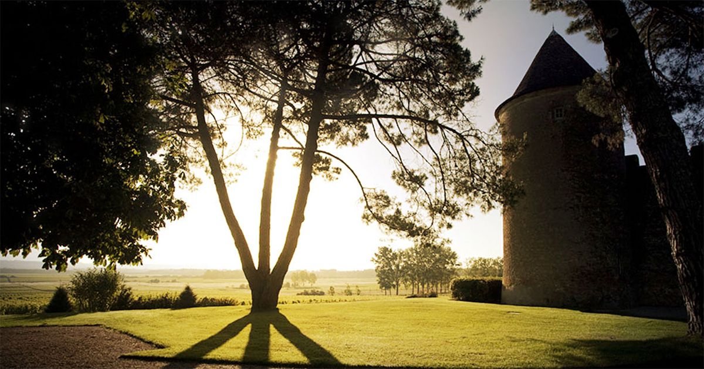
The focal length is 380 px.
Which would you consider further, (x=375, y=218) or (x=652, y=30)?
(x=375, y=218)

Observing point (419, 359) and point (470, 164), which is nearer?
point (419, 359)

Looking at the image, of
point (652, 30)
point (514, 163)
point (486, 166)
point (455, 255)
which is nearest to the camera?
point (652, 30)

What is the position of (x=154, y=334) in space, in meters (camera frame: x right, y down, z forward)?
(-5.26, 3.97, 10.02)

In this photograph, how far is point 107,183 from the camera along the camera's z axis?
5742 millimetres

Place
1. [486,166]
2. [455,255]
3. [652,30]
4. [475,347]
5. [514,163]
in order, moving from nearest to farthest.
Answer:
[475,347]
[652,30]
[486,166]
[514,163]
[455,255]

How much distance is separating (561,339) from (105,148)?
1026 centimetres

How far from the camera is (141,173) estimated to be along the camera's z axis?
6.46 meters

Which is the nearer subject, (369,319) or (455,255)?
(369,319)

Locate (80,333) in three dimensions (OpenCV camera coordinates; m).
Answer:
(-7.63, 4.17, 10.58)

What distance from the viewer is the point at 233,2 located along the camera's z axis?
11438 millimetres

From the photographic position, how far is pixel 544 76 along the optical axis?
66.3 ft

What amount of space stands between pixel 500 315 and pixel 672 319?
5862mm

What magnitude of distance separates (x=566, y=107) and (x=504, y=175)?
271 inches

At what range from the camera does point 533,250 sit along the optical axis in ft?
63.7

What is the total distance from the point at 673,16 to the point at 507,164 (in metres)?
9.97

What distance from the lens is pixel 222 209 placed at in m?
16.4

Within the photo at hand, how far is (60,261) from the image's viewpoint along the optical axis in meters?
6.26

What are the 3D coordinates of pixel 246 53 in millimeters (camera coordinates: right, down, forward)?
(-3665, -4564, 13125)

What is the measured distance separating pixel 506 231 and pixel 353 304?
9724 mm

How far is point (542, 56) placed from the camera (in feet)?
69.9

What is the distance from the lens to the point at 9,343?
356 inches

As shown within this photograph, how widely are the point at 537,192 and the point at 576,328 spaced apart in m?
9.96
